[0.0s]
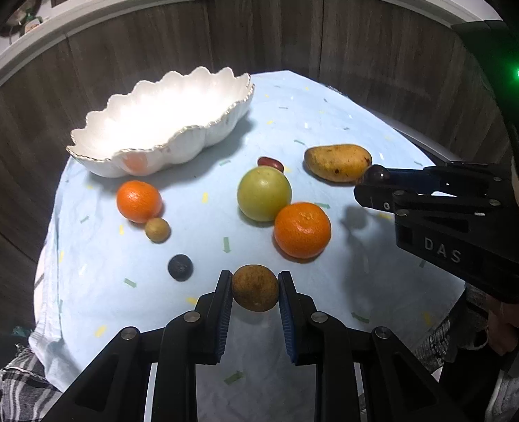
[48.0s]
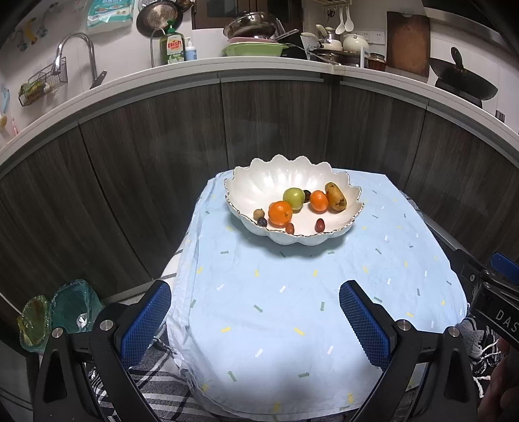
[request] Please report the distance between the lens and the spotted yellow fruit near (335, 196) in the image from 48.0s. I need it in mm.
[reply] The distance from the camera to the spotted yellow fruit near (335, 196) in the image from 48.0s is 405 millimeters.
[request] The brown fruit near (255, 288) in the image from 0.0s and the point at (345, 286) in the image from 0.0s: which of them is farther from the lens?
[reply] Measured from the camera, the farther of the brown fruit near (255, 288) in the image from 0.0s and the point at (345, 286) in the image from 0.0s is the point at (345, 286) in the image from 0.0s.
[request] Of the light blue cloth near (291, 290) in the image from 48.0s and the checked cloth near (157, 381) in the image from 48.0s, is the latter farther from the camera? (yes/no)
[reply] no
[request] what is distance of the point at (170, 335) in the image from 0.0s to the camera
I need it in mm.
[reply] The point at (170, 335) in the image from 0.0s has a depth from the camera of 59 millimeters.
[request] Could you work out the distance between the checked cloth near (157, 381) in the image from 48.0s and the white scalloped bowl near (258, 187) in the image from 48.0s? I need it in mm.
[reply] The estimated distance from the white scalloped bowl near (258, 187) in the image from 48.0s to the checked cloth near (157, 381) in the image from 48.0s is 435 millimeters.
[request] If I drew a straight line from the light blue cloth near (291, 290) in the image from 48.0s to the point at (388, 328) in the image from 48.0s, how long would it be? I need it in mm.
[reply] The distance separating the light blue cloth near (291, 290) in the image from 48.0s and the point at (388, 328) in the image from 48.0s is roughly 249 millimeters.
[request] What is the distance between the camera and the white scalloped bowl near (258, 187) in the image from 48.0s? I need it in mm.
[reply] The distance from the camera to the white scalloped bowl near (258, 187) in the image from 48.0s is 490 millimeters.
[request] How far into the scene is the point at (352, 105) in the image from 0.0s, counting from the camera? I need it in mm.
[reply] Relative to the camera, the point at (352, 105) in the image from 0.0s sits at a depth of 345 millimeters.
